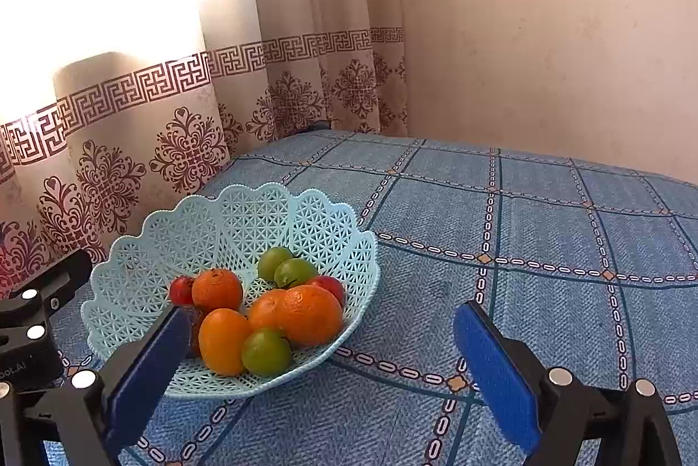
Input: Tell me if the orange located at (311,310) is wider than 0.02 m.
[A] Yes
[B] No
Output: [A] Yes
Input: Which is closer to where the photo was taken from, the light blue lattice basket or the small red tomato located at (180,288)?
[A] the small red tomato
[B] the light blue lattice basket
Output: [A] the small red tomato
